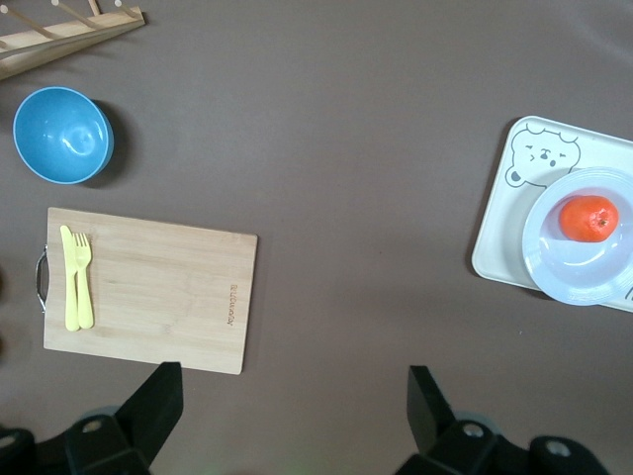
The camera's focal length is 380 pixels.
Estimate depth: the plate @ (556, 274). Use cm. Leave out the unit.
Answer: 63.1
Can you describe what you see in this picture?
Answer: I see a grey-brown surface with a blue bowl, a wooden cutting board holding a yellow knife and fork, a white tray with a pale plate and a round orange-red fruit or vegetable on it, part of a wooden rack, and my two black grippers at the bottom edge.
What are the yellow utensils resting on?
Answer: The wooden cutting board
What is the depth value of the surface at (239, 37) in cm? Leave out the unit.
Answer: 57.4
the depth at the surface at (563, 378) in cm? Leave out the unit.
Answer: 66.8
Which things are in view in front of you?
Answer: Blue bowl, cutting board, yellow knife and fork, white tray, pale plate, round orange-red fruit or vegetable, part of a wooden rack, black grippers
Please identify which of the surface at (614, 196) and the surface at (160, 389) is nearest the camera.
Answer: surface at (160, 389)
